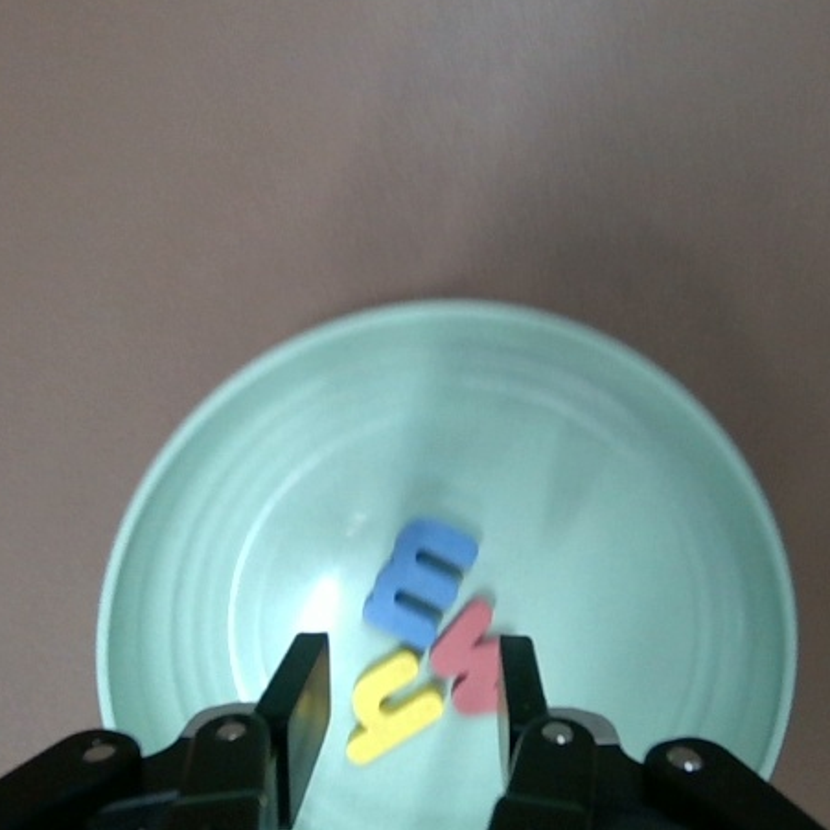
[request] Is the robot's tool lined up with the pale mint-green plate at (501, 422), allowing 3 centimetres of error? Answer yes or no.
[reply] No.
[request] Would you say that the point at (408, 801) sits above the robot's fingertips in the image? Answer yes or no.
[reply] No.
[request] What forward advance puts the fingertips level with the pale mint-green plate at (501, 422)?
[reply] 6.3 centimetres.
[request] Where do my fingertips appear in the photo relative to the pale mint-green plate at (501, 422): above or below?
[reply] Below.
